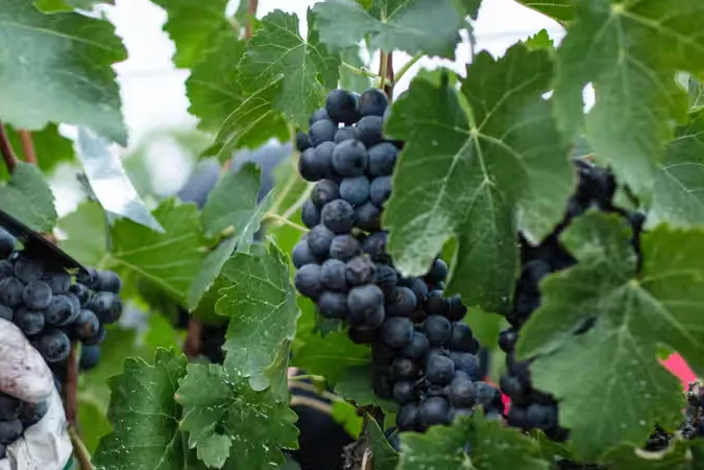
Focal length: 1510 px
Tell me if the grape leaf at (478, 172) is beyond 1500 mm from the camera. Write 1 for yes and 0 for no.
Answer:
0
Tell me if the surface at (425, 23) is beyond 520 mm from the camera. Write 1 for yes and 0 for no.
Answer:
1
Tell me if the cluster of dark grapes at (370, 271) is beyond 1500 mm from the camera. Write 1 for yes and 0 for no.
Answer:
0
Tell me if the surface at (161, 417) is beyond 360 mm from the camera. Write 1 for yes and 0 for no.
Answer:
1
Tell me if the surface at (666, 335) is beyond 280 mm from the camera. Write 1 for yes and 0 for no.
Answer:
1
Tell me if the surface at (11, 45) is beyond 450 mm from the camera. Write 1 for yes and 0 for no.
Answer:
1
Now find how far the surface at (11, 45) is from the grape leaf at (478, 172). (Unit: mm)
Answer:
Roughly 238 mm
